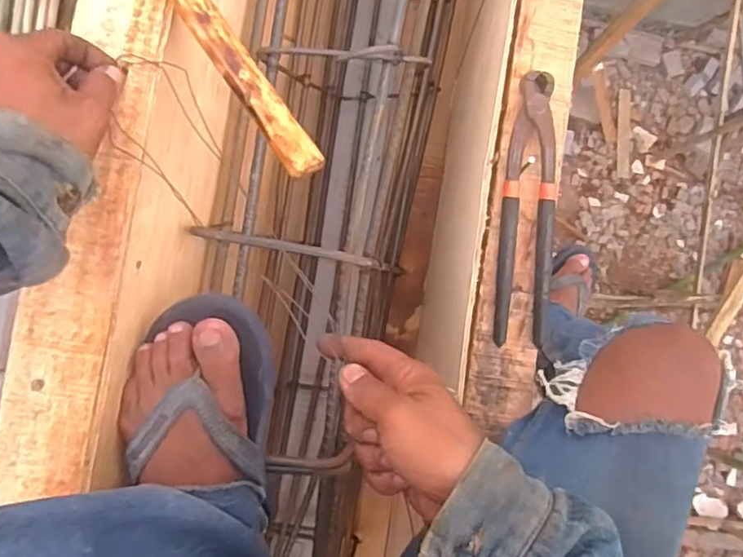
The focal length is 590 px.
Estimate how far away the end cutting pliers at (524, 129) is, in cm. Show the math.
Opposite edges: (531, 71), (504, 342)
Real size across the line of sight ≈ 21.9 cm
Size in pixels = sqrt((531 - 504)^2 + (342 - 71)^2) = 272 px
Distance = focal length * real size / size in pixels = 590 * 21.9 / 272 = 47.5 cm
